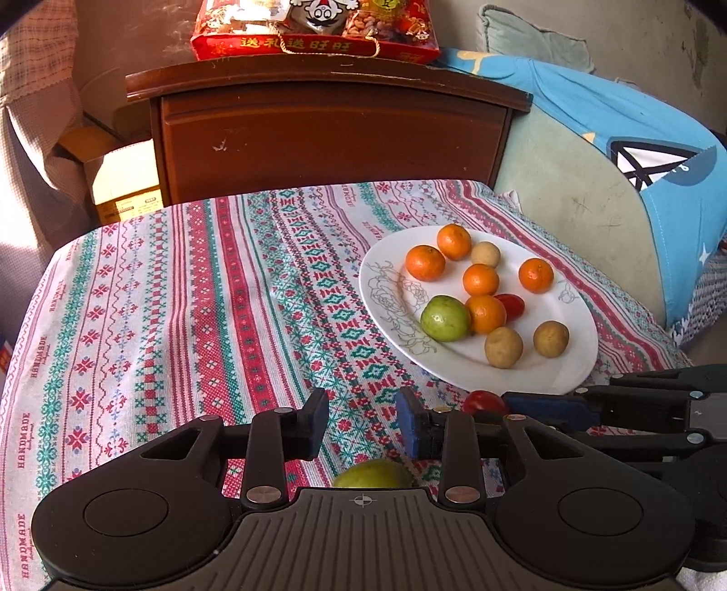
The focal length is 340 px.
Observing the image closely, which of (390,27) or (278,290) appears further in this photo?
(390,27)

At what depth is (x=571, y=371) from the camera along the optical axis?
205mm

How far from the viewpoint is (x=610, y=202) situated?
30.0cm

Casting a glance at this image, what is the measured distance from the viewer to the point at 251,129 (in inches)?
11.88

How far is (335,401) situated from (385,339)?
59mm

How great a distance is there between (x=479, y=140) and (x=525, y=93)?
102mm

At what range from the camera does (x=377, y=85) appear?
31.0 centimetres

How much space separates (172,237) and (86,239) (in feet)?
0.35

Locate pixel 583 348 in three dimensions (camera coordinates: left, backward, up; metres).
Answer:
(-0.170, -0.224, -0.027)

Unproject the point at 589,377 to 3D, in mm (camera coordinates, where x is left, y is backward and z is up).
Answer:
(-176, -220, -49)

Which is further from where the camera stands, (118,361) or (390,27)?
(390,27)

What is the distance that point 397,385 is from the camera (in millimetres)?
199

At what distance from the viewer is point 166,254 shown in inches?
10.63

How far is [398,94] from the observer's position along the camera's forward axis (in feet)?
1.07

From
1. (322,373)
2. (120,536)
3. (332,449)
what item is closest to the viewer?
(120,536)

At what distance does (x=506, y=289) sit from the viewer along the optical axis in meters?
0.28

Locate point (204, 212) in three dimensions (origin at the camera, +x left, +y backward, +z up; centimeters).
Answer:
(16.2, -30.4, 10.3)

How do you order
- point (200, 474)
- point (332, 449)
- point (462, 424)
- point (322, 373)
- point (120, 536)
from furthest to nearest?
point (322, 373) > point (332, 449) > point (462, 424) > point (200, 474) > point (120, 536)

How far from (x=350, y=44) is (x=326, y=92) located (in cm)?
23.0

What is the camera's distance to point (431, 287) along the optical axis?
270 mm

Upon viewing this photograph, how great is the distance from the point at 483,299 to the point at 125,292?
0.28 m

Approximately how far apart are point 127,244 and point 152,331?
13.2cm

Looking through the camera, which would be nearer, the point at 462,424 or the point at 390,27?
the point at 462,424
